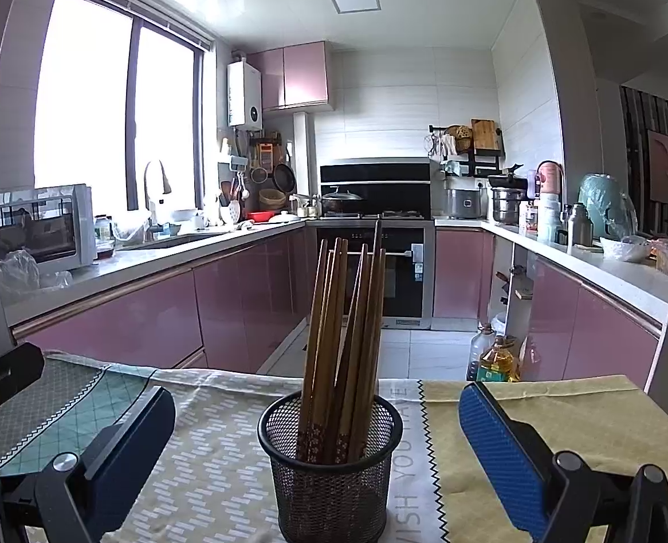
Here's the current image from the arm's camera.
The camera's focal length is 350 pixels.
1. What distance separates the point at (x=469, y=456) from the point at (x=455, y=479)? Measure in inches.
1.4
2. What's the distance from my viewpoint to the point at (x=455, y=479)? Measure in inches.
10.0
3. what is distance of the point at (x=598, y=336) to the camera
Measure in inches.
27.2
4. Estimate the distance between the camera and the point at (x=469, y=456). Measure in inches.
11.0
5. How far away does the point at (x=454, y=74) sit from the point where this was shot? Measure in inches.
100.3
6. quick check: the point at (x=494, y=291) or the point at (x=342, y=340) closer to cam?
point at (x=342, y=340)
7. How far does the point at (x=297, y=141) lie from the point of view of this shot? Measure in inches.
113.7
